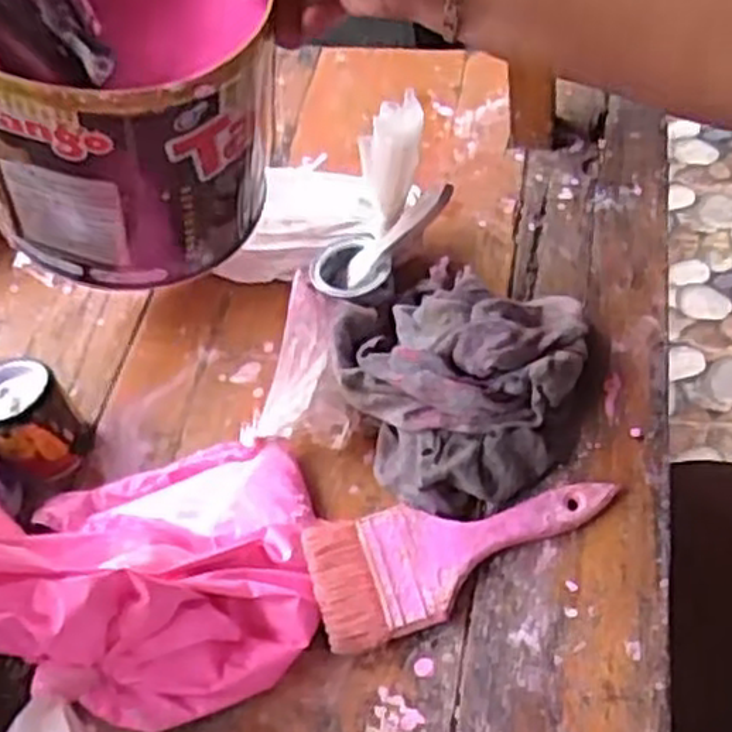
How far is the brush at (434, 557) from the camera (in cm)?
55.7
